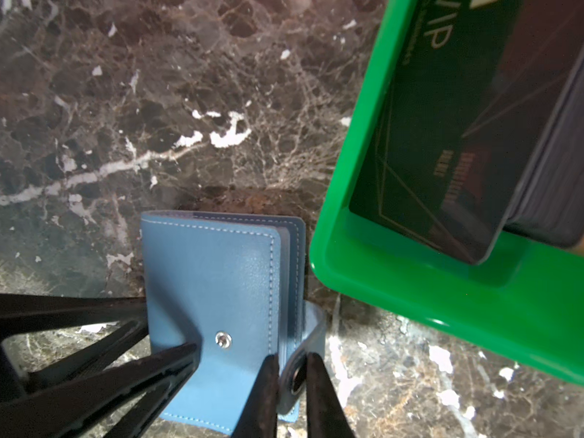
Depth of the spot at pixel (491, 206) from the viewer? Round it.
Answer:
about 3 inches
Estimate the camera's range to the spot at pixel (393, 333). Round it.
Answer:
about 5 inches
How far away does the spot at pixel (128, 160) sit from the point where this was shot? Round it.
Answer:
about 5 inches
What depth would a depth sensor at the camera report for the spot at pixel (158, 401)? Round it.
Answer:
about 4 inches
please estimate depth for the spot at pixel (164, 188)
Round it.
Answer:
about 5 inches
Along the viewing direction, how far away is the spot at pixel (298, 135)? Round it.
Answer:
about 5 inches
